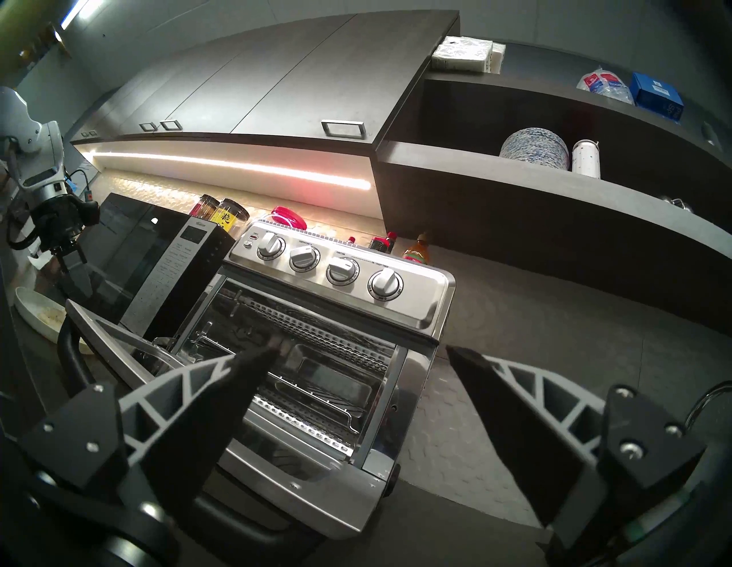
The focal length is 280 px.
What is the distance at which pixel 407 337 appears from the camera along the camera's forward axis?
0.372 m

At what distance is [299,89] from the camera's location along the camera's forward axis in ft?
2.589

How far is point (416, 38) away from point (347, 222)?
2.156 feet

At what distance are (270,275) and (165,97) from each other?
1291 mm

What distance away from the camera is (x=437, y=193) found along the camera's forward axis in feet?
2.115

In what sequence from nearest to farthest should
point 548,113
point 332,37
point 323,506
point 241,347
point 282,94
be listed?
point 323,506 < point 241,347 < point 548,113 < point 282,94 < point 332,37

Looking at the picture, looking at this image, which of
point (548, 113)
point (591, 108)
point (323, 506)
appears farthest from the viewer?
point (548, 113)

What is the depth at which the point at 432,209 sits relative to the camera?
0.696 m

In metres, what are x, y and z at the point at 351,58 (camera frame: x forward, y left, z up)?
(0.822, 0.035, 0.705)

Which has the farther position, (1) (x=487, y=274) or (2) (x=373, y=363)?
(1) (x=487, y=274)

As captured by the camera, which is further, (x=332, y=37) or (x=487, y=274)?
(x=332, y=37)

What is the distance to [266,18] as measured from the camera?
180.3cm

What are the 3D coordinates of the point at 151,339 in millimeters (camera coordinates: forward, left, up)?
(435, 363, -108)

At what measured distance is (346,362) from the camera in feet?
1.270

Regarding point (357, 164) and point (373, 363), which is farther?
point (357, 164)

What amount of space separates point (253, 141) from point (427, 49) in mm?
594

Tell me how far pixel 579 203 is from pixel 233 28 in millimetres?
2889

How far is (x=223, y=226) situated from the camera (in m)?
0.800

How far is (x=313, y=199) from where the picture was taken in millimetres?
952

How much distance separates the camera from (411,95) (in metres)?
0.704

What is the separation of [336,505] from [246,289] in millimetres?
374

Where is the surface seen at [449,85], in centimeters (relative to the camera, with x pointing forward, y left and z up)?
(75.2, -25.3, 56.0)

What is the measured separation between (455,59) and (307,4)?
167.3 cm
